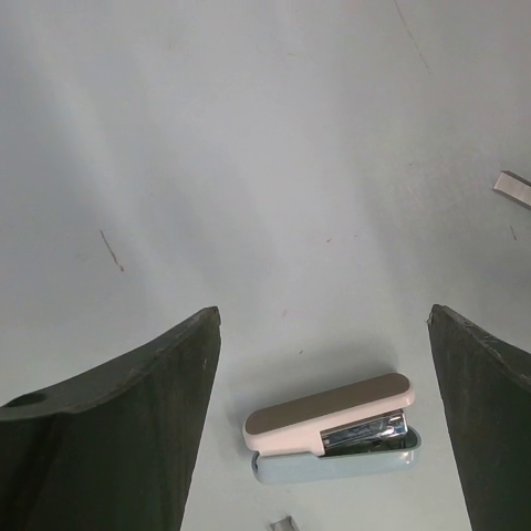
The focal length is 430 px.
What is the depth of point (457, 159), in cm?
25.8
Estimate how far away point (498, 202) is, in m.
0.27
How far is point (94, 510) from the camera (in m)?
0.08
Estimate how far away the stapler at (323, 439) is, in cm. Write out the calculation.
Real size ≈ 9.4 cm
Edges: (253, 457), (404, 419)
Apparent size = sqrt((404 - 253)^2 + (457 - 419)^2) = 156 px
Depth = focal length * real size / apparent size = 430 * 9.4 / 156 = 25.9 cm
